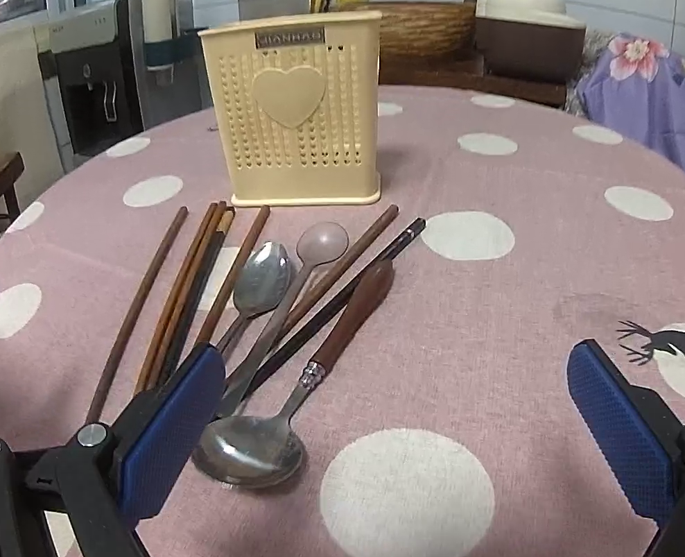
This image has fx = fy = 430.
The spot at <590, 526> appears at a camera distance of 0.132 metres.
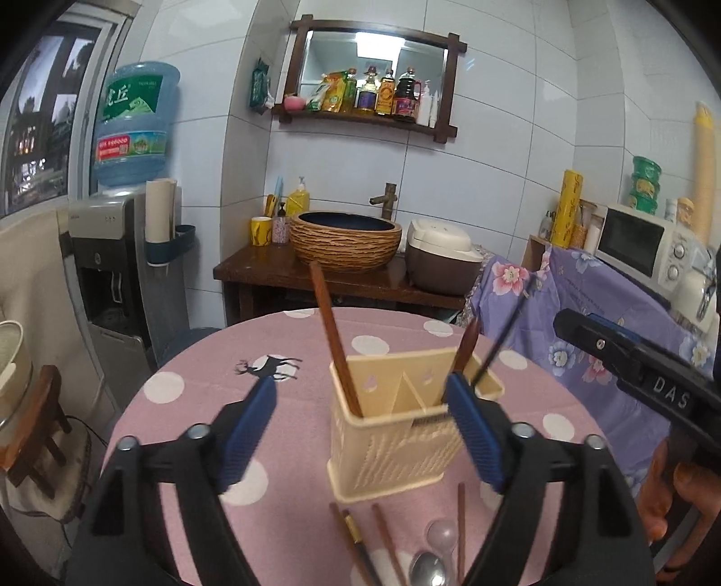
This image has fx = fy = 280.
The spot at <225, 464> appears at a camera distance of 0.063 metres.
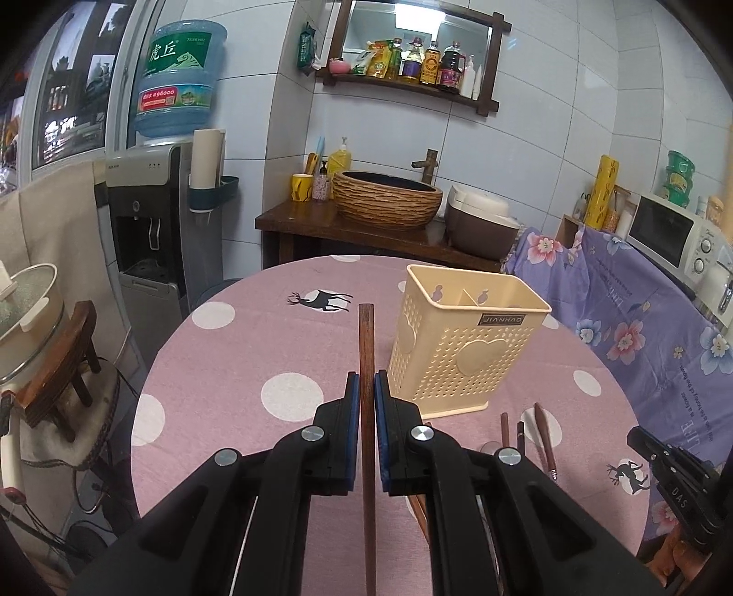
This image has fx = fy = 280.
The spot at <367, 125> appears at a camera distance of 1.016 metres.
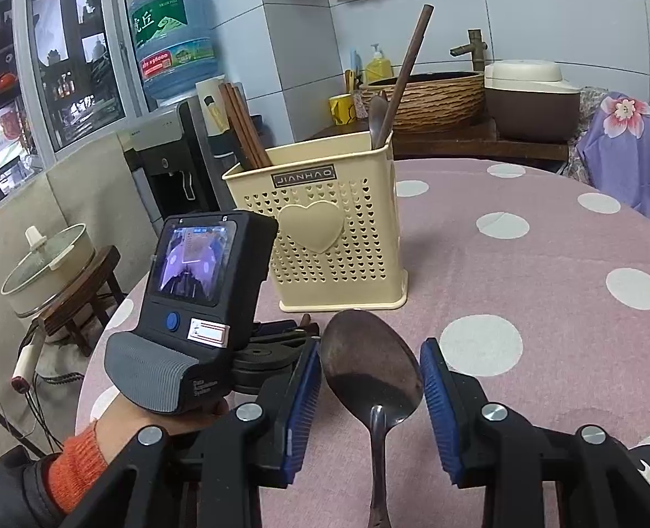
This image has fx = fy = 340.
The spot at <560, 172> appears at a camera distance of 0.628 metres.
